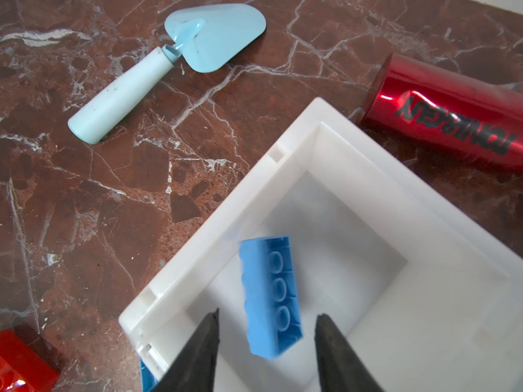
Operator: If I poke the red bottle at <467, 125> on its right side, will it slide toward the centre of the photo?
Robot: yes
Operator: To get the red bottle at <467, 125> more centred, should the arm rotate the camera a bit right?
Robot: yes
